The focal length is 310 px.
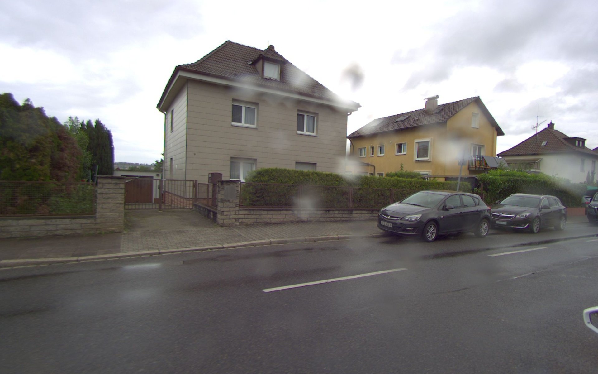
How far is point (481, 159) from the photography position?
29.0 m

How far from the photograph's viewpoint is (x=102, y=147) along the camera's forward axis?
21947 mm

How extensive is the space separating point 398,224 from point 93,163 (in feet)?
71.5

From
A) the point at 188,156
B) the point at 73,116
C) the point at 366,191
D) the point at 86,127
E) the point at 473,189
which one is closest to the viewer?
the point at 366,191

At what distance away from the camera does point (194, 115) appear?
14.8 metres

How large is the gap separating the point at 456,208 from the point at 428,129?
19008 millimetres

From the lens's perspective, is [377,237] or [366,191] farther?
[366,191]

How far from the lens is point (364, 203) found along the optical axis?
44.2 feet

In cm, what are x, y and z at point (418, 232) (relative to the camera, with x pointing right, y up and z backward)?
(345, -124, -906)

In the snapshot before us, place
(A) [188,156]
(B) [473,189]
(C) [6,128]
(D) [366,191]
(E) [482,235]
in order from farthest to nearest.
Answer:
(B) [473,189], (A) [188,156], (D) [366,191], (E) [482,235], (C) [6,128]

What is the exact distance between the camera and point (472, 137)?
1105 inches

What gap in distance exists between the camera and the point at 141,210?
12.2m

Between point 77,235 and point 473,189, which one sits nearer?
point 77,235

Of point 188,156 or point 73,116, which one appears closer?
point 188,156

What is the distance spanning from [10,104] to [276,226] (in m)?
7.36

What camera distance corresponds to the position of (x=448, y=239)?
950cm

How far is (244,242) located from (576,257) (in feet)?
26.7

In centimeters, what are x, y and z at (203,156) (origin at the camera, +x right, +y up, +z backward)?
(-480, 154, -1503)

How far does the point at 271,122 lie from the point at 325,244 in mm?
10249

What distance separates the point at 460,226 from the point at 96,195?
10802 millimetres

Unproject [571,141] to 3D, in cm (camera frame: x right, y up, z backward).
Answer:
(3443, 587, -3910)

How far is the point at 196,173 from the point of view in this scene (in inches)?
588

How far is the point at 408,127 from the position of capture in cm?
2887
